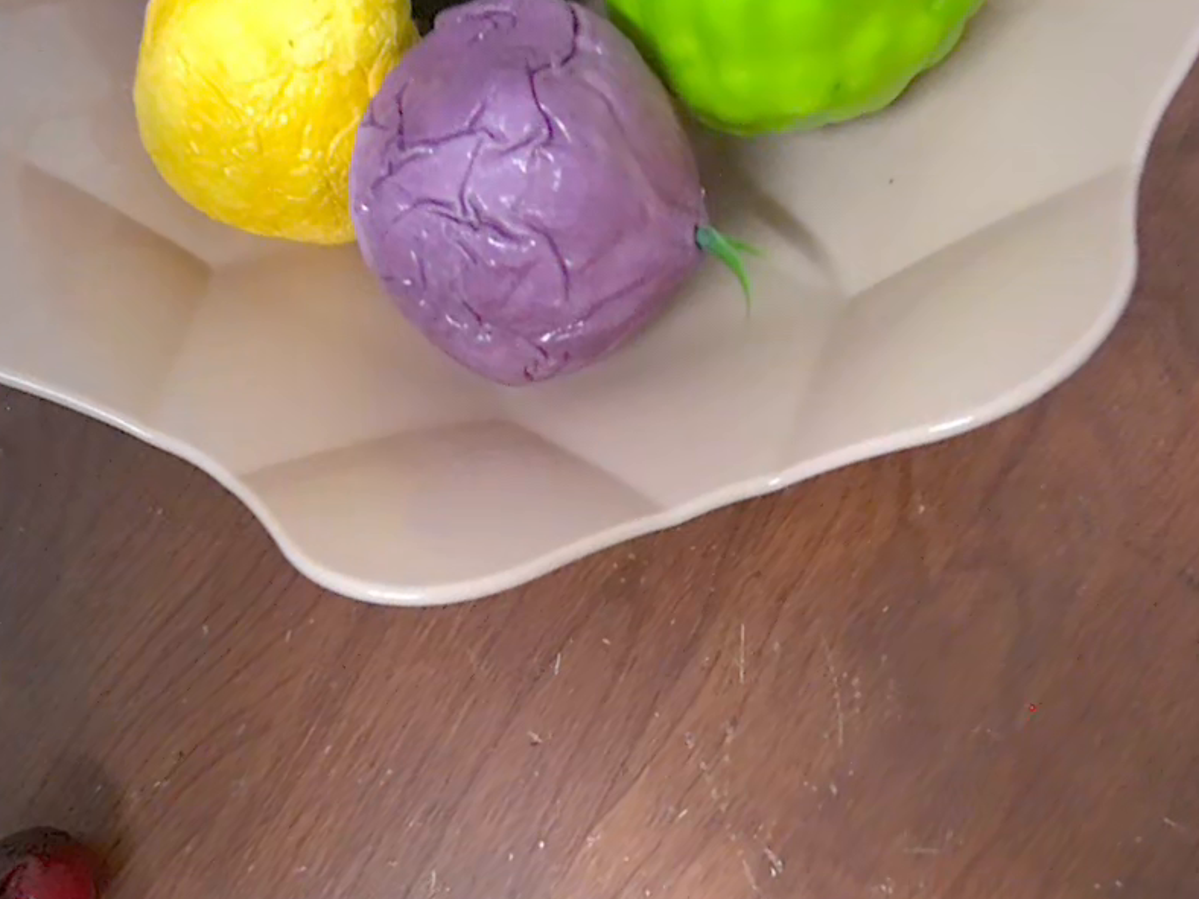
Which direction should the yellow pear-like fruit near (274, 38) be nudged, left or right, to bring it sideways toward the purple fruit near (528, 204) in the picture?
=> Right
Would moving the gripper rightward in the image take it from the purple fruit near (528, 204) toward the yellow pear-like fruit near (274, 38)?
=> No
